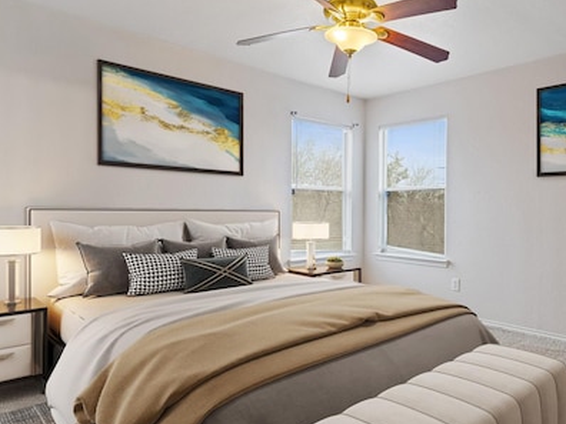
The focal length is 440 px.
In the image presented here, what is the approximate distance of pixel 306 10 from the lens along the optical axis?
10.3 feet

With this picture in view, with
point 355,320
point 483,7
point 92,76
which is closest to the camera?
point 355,320

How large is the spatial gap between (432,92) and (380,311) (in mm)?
3348

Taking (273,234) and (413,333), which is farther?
(273,234)

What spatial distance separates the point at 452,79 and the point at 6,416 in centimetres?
461

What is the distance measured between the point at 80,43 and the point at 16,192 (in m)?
1.21

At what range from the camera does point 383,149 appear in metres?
5.38

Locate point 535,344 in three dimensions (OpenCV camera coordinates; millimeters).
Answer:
(2229, 1177, 3672)

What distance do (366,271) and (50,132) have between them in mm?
3673

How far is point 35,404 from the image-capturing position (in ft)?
9.55

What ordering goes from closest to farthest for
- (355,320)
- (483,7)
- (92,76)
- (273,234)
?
(355,320), (483,7), (92,76), (273,234)

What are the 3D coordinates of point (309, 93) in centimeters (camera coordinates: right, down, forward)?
(32, -133, 500)

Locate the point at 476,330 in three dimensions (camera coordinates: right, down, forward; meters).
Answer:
(1.14, 0.70, 2.48)

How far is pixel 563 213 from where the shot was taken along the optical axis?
12.3ft

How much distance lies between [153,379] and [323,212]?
374cm

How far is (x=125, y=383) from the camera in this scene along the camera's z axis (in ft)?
5.93

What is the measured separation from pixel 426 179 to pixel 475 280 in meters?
1.27

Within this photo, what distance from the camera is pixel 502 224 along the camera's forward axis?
4206mm

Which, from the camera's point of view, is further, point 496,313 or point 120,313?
point 496,313

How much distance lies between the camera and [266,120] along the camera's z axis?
465cm

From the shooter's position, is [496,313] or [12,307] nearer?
[12,307]

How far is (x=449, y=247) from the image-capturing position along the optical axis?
4672mm

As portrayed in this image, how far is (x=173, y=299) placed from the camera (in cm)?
277
